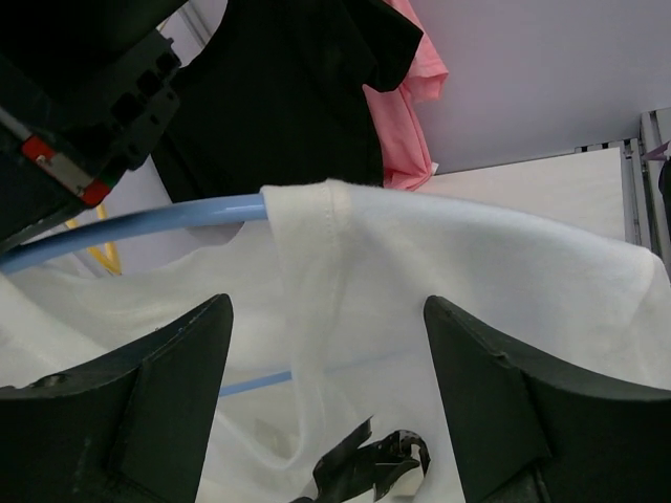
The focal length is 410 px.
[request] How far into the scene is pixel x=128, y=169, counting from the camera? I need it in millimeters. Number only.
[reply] 108
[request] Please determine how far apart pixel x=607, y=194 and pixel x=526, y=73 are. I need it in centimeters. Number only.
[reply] 24.8
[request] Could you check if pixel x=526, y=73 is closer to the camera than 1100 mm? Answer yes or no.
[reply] yes
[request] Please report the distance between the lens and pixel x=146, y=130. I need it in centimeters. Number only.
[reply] 11.7
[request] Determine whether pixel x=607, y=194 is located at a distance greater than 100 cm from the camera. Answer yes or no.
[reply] no
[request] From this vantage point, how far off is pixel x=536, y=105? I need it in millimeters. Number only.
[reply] 705
